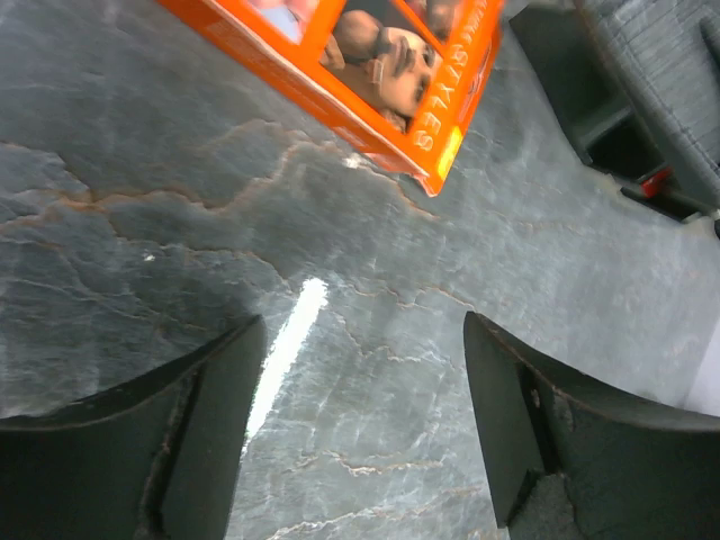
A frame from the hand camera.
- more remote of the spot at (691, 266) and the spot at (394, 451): spot at (691, 266)
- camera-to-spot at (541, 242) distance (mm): 269
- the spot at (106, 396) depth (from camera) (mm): 83
